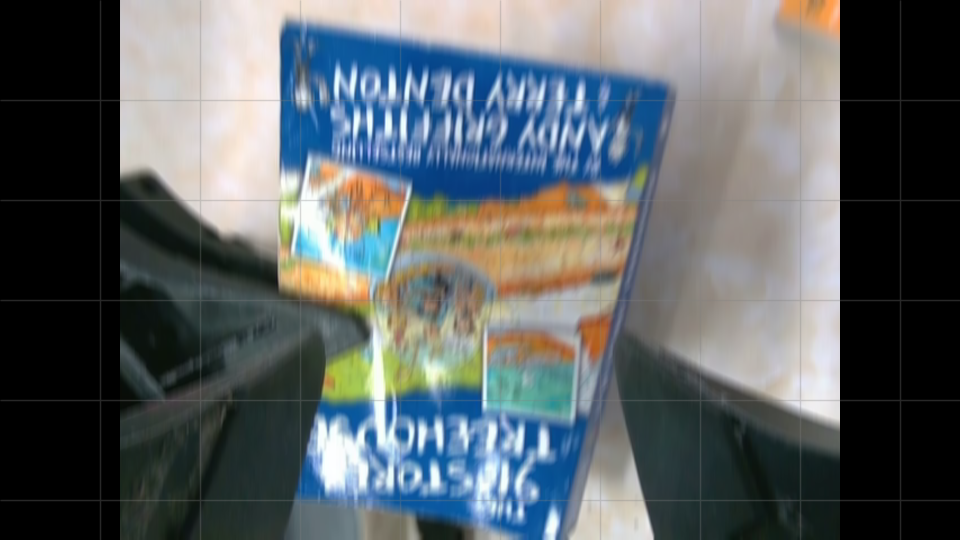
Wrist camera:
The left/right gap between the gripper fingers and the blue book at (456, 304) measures 0.6 cm to the left.
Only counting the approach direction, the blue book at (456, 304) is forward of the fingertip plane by 3.0 cm.
